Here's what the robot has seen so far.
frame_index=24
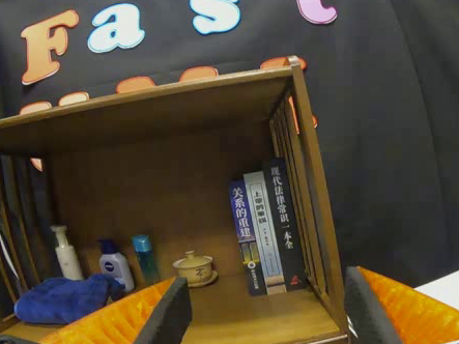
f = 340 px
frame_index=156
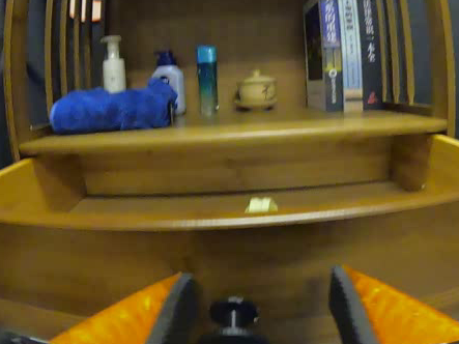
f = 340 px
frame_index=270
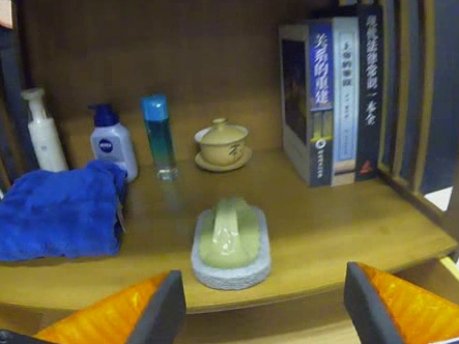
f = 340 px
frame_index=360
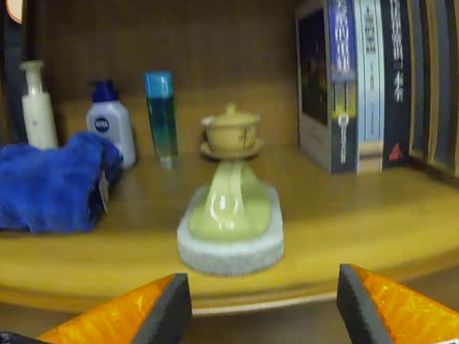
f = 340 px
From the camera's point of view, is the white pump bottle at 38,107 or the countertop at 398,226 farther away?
the white pump bottle
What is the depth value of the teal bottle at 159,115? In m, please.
0.45 m
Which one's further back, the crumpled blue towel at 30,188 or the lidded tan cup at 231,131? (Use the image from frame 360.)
the lidded tan cup
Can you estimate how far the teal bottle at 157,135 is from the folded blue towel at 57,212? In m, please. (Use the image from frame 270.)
0.22 m
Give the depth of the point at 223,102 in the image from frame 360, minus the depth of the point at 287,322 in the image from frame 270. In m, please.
0.15 m
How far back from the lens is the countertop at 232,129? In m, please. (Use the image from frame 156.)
0.40 m
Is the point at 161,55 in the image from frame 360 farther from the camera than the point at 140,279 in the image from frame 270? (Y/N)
Y
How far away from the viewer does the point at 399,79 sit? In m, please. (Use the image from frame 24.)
1.22 m
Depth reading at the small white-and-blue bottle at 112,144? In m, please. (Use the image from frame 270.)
0.50 m
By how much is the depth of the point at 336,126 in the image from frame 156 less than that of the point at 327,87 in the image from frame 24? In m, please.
0.85 m
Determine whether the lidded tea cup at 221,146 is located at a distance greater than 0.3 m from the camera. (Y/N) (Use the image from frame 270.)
Y
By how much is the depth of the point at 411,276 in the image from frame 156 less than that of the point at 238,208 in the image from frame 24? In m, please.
0.43 m
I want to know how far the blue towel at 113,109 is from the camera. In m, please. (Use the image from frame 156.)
0.43 m
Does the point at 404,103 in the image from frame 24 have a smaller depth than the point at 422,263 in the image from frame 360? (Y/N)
N
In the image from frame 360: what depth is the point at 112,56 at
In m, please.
0.48 m
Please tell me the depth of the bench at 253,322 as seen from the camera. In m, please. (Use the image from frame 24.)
0.48 m
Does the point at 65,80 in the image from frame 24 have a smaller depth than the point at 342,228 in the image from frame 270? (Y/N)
N
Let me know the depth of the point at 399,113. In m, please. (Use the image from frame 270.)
0.39 m
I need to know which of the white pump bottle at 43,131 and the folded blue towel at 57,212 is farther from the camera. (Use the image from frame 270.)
the white pump bottle
